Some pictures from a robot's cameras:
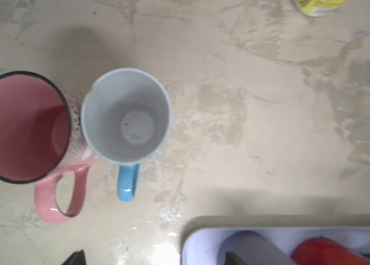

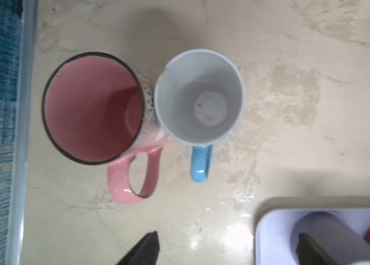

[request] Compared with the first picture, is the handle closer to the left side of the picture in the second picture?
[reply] no
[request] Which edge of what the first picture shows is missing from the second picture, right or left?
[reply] right
